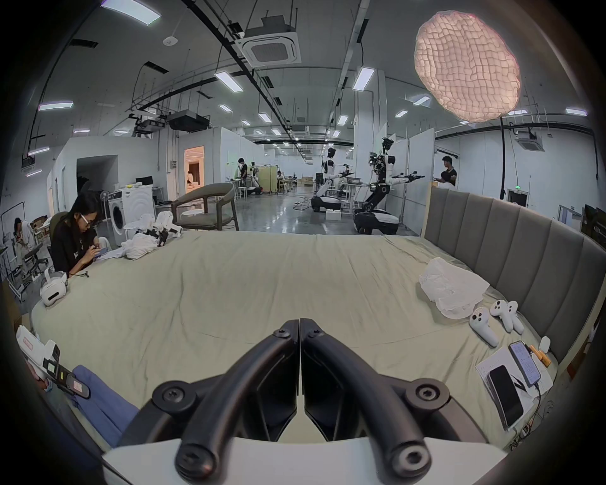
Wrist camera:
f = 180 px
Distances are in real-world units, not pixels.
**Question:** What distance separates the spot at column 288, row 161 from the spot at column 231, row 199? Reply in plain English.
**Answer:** The straight-line distance between the spot at column 288, row 161 and the spot at column 231, row 199 is 638.9 centimeters.

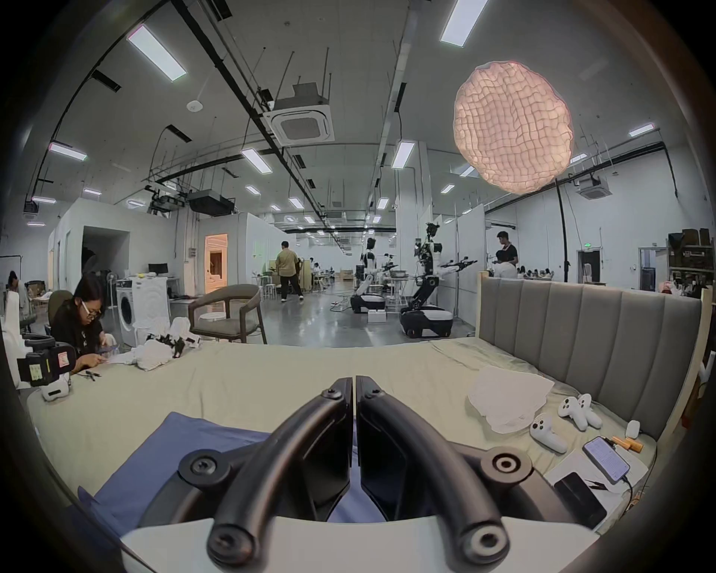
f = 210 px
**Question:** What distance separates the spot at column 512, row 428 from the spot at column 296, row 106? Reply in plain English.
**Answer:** The straight-line distance between the spot at column 512, row 428 and the spot at column 296, row 106 is 377.7 centimeters.

